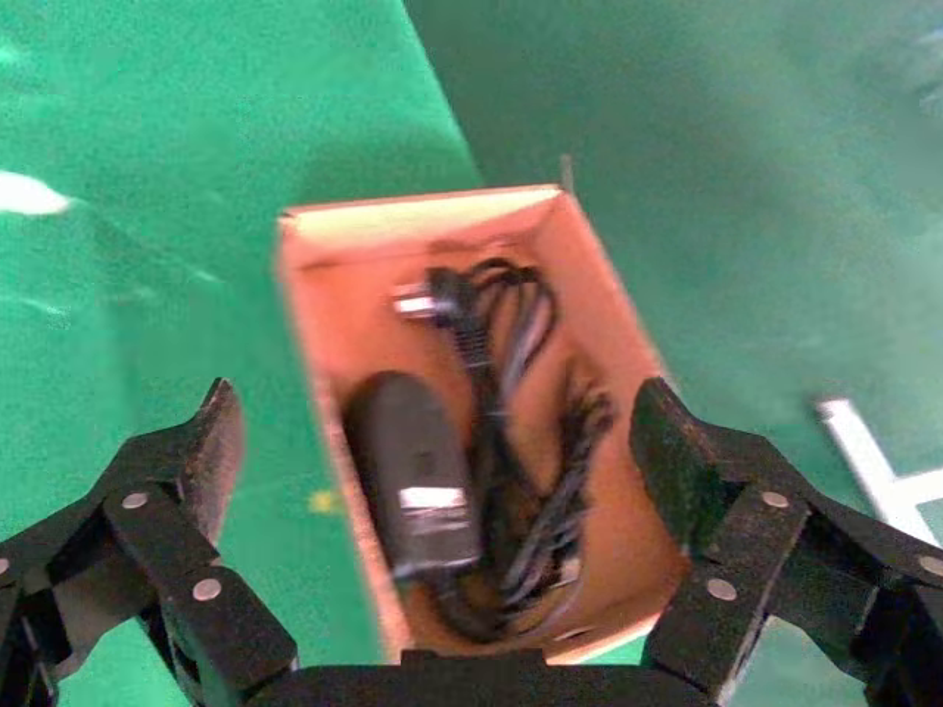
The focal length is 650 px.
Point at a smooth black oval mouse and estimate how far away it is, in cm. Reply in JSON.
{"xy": [414, 472], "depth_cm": 31.9}
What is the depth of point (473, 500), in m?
0.328
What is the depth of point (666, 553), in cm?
35.8
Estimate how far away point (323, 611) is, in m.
0.298
